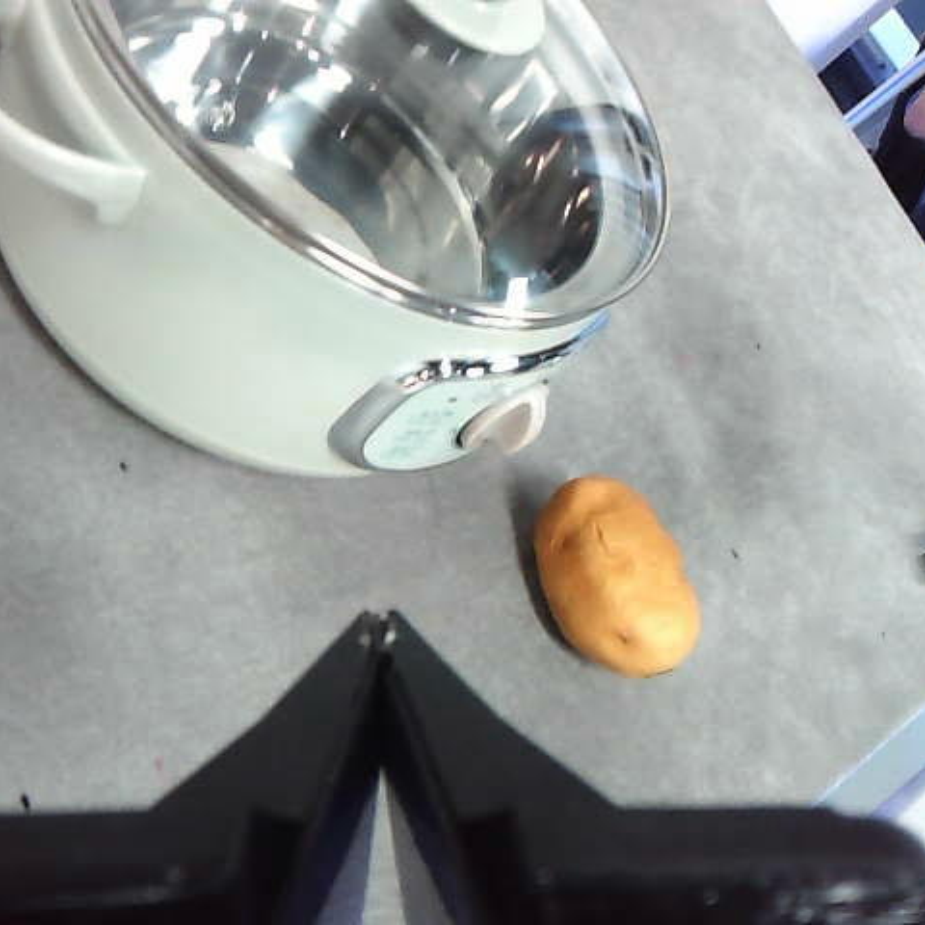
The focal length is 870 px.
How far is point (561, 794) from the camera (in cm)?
8.0
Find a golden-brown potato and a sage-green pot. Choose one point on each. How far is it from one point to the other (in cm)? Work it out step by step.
Golden-brown potato: pixel (617, 573), depth ~ 38.3 cm
Sage-green pot: pixel (230, 326), depth ~ 27.3 cm
Difference in the image plane ~ 17.6 cm
Depth difference = 38.3 - 27.3 = 11.0 cm
Distance = sqrt(difference in the image plane**2 + depth difference**2) = sqrt(17.6**2 + 11.0**2) = 20.8 cm
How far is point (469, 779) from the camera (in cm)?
8.3
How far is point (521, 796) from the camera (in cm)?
7.9
